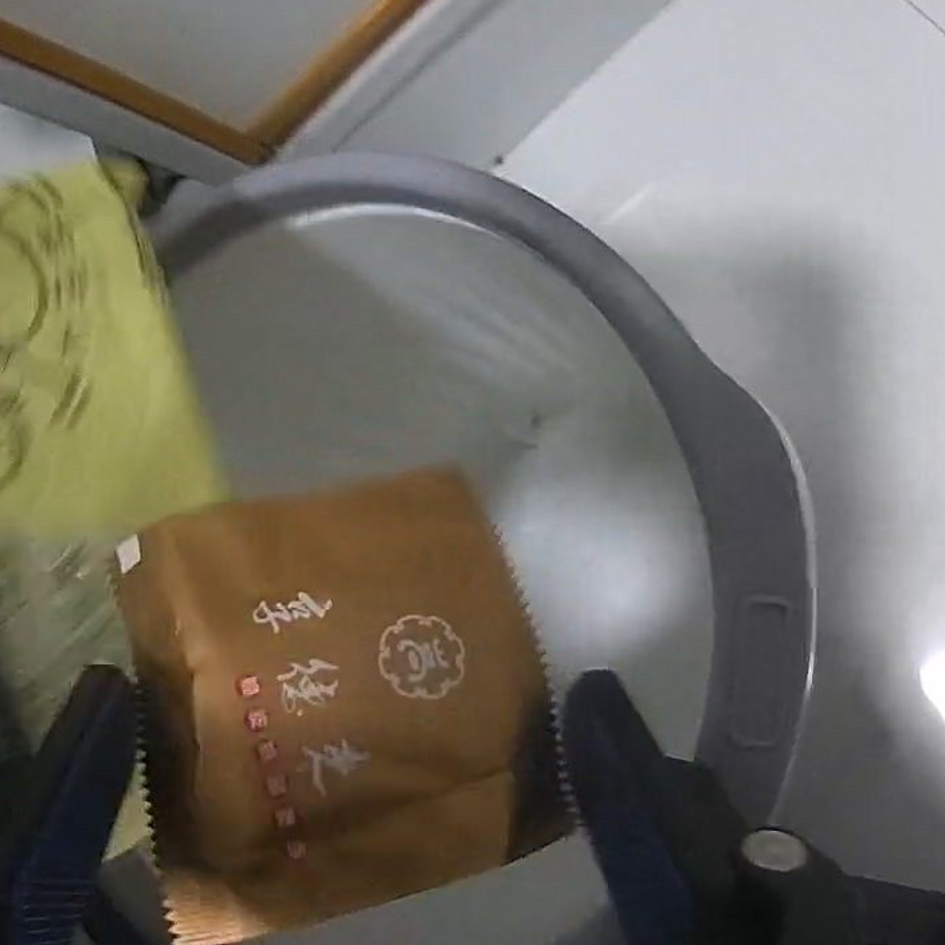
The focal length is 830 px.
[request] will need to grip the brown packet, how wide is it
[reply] 5.9 cm
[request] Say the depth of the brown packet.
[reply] 10.9 cm
